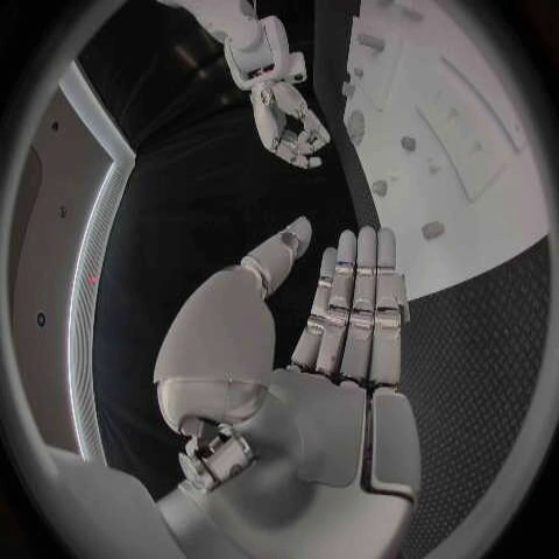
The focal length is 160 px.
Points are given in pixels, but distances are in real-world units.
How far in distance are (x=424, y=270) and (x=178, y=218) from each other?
1034 mm

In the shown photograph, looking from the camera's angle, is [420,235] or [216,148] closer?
[420,235]

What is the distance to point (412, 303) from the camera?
20.5cm

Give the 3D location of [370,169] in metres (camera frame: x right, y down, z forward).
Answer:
(0.197, -0.196, 0.292)

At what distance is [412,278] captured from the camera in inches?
7.91

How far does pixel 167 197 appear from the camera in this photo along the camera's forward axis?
870mm

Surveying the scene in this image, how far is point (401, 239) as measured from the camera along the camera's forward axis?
0.723 ft

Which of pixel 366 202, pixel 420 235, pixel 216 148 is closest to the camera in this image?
pixel 420 235

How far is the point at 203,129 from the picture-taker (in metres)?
0.99

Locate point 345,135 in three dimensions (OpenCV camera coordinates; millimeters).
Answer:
(191, -348, 387)

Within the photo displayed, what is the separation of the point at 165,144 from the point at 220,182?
0.90 meters

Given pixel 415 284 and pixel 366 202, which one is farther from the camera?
pixel 366 202

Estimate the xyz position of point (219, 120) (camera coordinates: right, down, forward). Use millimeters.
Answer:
(-502, -1019, 981)

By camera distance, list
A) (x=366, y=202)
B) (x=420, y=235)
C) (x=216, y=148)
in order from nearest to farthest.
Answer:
1. (x=420, y=235)
2. (x=366, y=202)
3. (x=216, y=148)

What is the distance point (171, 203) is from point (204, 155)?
35.3 centimetres

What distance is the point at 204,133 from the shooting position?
976 millimetres

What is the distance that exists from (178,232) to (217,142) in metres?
0.61

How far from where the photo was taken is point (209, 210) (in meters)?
0.78

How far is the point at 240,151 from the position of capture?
34.05 inches

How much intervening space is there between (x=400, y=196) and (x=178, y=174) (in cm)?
128.2

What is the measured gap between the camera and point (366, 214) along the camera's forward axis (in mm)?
386

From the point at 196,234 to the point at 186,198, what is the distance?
28.5 centimetres
